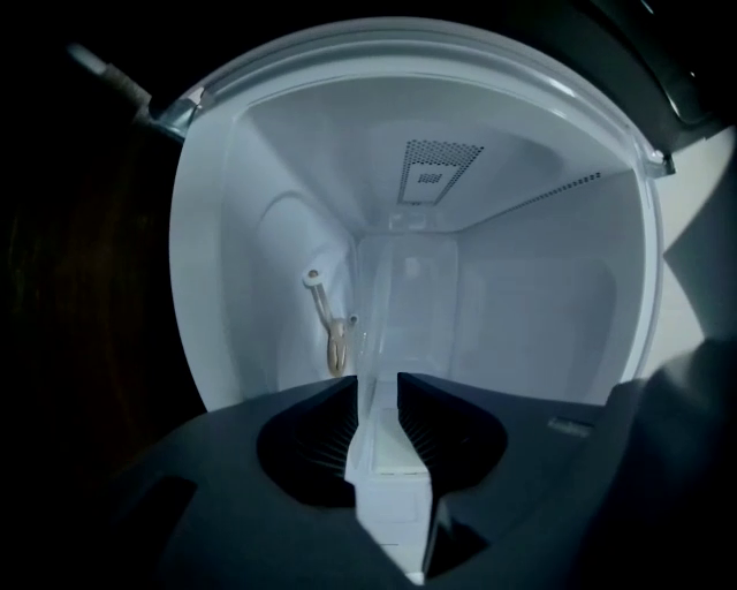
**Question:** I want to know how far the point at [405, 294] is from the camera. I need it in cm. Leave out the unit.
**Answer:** 31.7

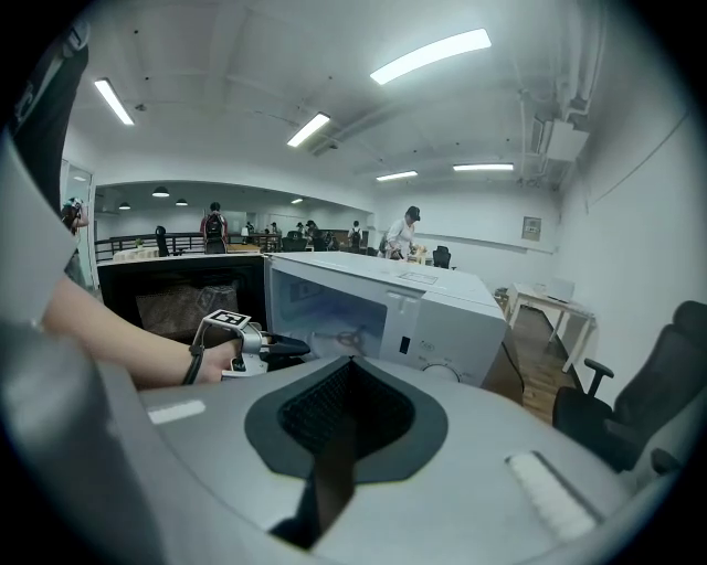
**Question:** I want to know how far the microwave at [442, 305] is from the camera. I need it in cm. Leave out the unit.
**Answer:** 14.1

